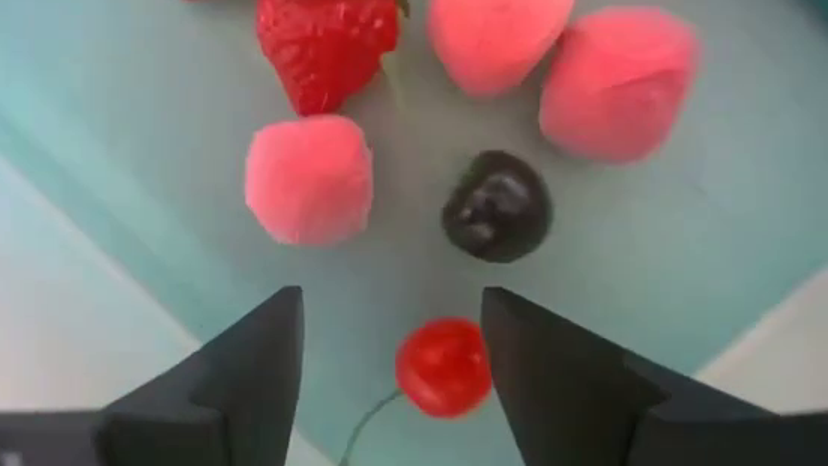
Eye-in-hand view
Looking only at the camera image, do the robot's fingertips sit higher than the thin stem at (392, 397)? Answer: Yes.
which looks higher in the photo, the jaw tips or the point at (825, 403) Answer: In the photo, the jaw tips appear higher than the point at (825, 403).
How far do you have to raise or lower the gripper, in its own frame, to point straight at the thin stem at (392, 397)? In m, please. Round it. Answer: Go 0.04 m down.
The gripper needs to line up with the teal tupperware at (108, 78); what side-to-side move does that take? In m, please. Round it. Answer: Around 0.08 m left.
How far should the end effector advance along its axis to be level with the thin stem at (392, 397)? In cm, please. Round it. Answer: Something like 2 cm.
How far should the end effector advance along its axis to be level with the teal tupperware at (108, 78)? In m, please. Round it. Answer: Close to 0.05 m.
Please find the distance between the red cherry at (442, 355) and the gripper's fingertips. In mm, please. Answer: Roughly 23 mm.
